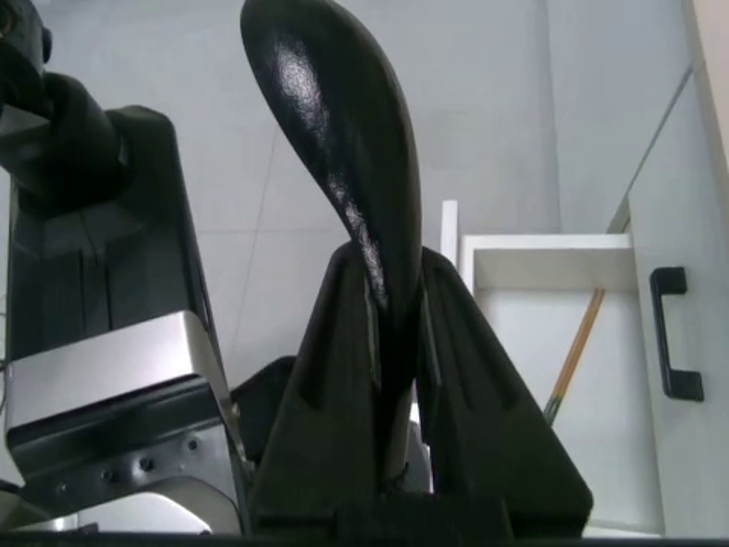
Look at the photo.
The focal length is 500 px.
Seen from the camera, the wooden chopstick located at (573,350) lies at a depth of sixty-four centimetres.
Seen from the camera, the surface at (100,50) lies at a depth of one hundred seventy-five centimetres.
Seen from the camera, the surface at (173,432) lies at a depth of thirty-three centimetres.
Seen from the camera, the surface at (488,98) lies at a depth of one hundred nineteen centimetres.
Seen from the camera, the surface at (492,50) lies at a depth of one hundred twenty-four centimetres.
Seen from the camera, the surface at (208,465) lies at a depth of thirty-two centimetres.
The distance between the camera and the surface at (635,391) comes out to sixty-one centimetres.
